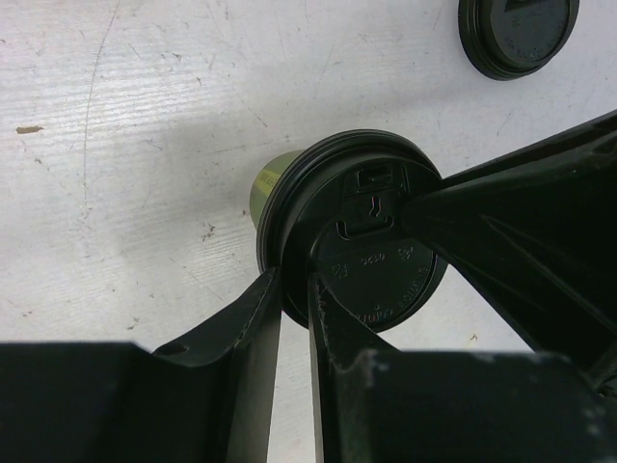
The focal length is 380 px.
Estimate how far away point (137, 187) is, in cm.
23.0
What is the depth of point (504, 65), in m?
0.272
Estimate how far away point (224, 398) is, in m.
0.055
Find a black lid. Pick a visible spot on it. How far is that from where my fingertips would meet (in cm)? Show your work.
Where the fingertips would meet: at (293, 279), depth ≈ 14.9 cm
Black lid: at (511, 38), depth ≈ 26.1 cm
Ahead = object depth - fingertip depth = 26.1 - 14.9 = 11.2 cm
Right of the fingertips ≈ 14.8 cm
Down from the fingertips ≈ -15.5 cm
Straight-line distance = √(ahead² + right² + down²) = √(11.2² + 14.8² + (-15.5)²) = 24.2 cm
